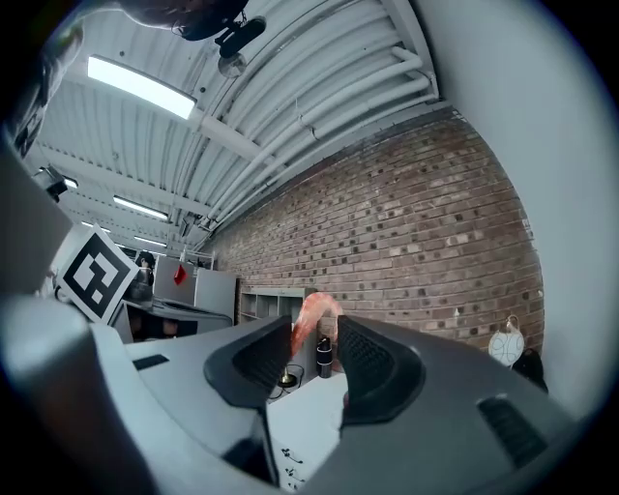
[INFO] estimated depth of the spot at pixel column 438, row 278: 23.5 inches
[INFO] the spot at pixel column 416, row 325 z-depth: 23.9 inches
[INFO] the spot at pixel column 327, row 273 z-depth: 39.9 inches
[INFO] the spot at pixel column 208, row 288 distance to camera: 55.9 inches
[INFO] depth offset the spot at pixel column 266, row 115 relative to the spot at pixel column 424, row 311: 20.3 inches
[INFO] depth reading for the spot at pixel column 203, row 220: 93.0 inches
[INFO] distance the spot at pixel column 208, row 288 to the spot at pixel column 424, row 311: 76.0 inches
